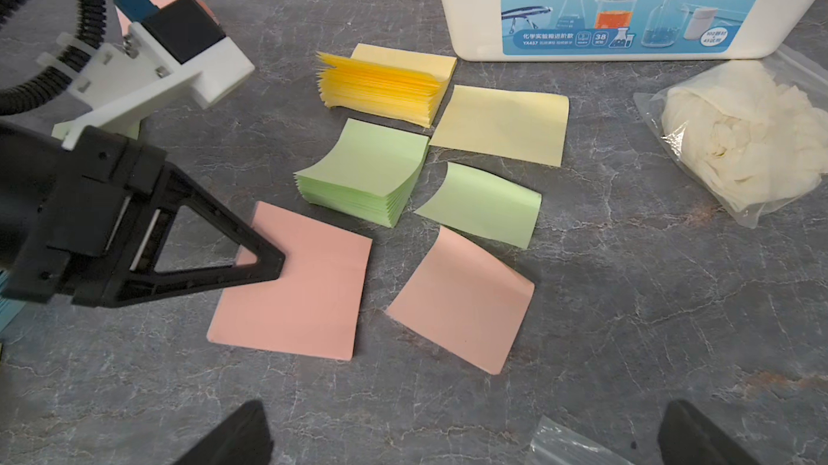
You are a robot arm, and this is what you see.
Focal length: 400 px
1. The gripper needs to line up with the green page at (478, 203); what side-to-side move does that take (centimeters)? Roughly is fine.
1 cm right.
2. Distance from the jaw tips to the green page at (478, 203) along the approach axis (centimeters)? Roughly is fine.
20 cm.
3. Side offset from my fingertips to the pink page at (293, 314) (centimeters)? Roughly is fine.
11 cm left.
4. Compute the depth of the pink page at (293, 314) in camera coordinates. Answer in centimeters. Roughly is fine.
26 cm.
